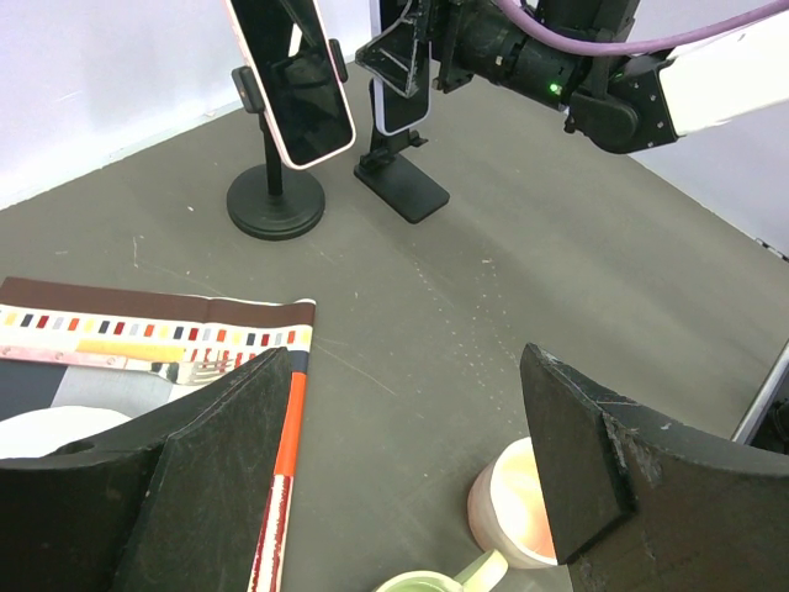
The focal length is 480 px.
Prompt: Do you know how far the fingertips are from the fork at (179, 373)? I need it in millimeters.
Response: 363 mm

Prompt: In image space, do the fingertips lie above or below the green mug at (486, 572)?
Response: above

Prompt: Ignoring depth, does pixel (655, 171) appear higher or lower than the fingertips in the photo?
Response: higher

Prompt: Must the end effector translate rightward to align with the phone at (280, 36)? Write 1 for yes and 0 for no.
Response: 0

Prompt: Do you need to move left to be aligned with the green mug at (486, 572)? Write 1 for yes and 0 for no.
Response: 0

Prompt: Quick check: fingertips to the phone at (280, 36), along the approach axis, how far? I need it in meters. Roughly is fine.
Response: 0.32 m

